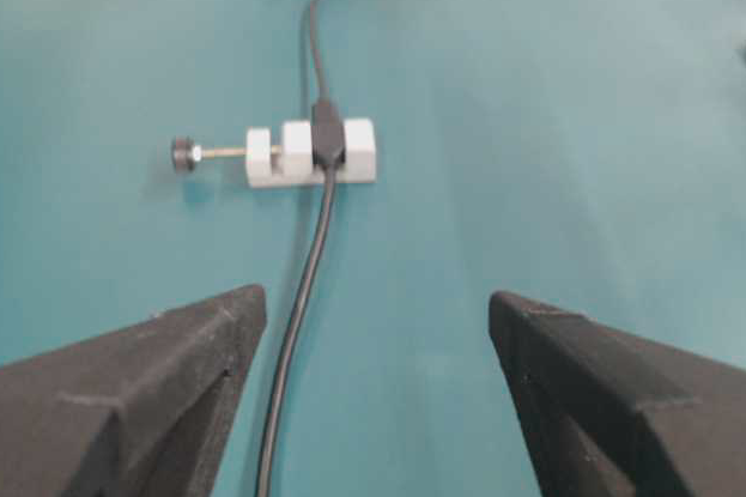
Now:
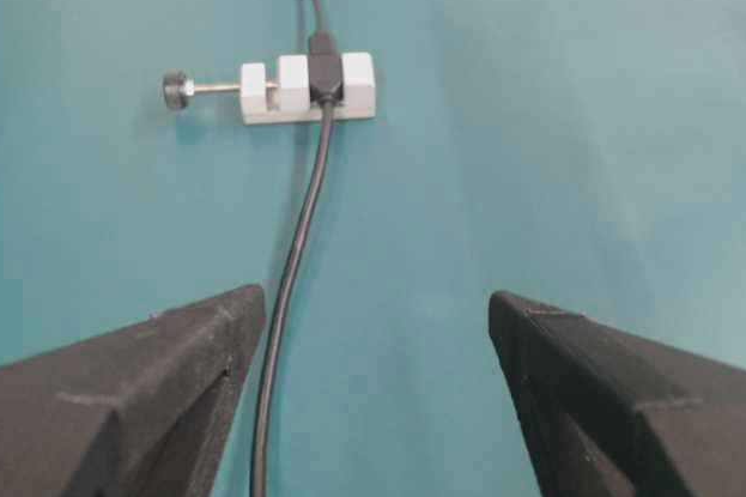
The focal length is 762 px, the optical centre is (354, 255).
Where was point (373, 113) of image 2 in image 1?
[373, 177]
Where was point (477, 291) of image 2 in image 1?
[476, 349]
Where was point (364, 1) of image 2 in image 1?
[365, 71]
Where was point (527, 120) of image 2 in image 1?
[523, 183]
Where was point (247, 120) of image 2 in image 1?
[252, 184]
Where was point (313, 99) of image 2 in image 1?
[316, 164]
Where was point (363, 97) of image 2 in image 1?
[364, 162]
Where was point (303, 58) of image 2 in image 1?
[306, 124]
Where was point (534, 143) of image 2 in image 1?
[530, 205]
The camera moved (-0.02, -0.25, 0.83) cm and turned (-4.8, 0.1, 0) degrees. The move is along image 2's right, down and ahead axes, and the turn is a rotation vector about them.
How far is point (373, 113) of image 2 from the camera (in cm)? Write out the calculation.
In image 1: (373, 177)
Lens distortion: small
Without the rotation = (373, 177) rotated by (4.8, -0.1, 0) degrees = (372, 112)
Parallax in x = 372 - 373 = -1 px, too small to triangulate
Estimated depth ≈ 37.7 cm
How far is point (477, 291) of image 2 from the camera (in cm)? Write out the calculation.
In image 1: (476, 349)
Lens distortion: small
Without the rotation = (476, 349) rotated by (4.8, -0.1, 0) degrees = (474, 285)
Parallax in y = 285 - 291 = -6 px, too small to triangulate
Estimated depth ≈ 31.8 cm
